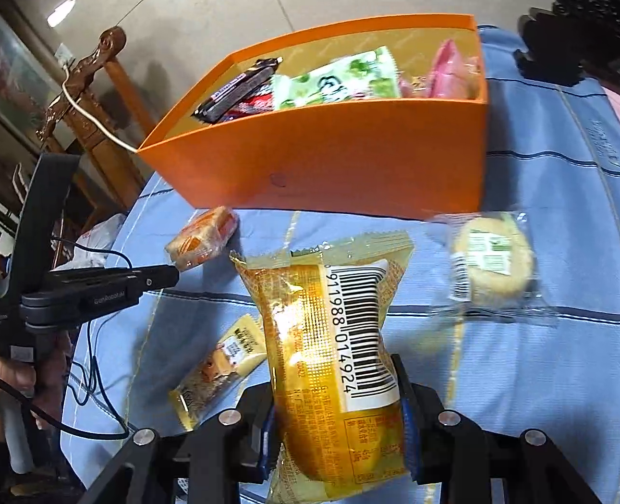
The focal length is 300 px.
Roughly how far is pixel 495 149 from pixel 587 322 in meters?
0.185

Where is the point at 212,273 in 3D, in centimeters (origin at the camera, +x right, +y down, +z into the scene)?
(-10.1, 2.0, 29.2)

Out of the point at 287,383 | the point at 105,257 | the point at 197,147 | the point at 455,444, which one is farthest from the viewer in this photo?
the point at 105,257

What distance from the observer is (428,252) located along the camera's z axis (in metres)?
0.214

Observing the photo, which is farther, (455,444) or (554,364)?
(554,364)

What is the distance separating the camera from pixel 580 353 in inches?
4.98

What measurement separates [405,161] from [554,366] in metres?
0.171

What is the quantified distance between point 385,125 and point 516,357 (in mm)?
169

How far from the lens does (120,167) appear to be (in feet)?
2.199

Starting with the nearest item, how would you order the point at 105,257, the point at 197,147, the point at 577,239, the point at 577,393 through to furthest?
the point at 577,393 < the point at 577,239 < the point at 197,147 < the point at 105,257

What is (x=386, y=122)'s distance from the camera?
158mm

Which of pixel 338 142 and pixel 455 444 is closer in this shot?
pixel 455 444

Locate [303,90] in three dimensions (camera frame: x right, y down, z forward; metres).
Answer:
(-0.009, -0.141, 0.230)

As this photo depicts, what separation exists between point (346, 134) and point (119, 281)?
0.170 metres

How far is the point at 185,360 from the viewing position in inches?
9.90

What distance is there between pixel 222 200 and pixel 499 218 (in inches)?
10.66

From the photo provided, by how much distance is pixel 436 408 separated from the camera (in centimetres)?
7.5

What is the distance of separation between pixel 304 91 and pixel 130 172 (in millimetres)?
661

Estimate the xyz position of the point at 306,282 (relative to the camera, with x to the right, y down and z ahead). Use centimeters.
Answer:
(-0.1, 1.0, 10.0)

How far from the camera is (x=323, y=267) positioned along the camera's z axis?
101 mm

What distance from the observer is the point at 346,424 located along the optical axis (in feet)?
0.267

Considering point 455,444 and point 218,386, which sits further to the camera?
point 218,386

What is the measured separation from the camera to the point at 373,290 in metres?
0.097
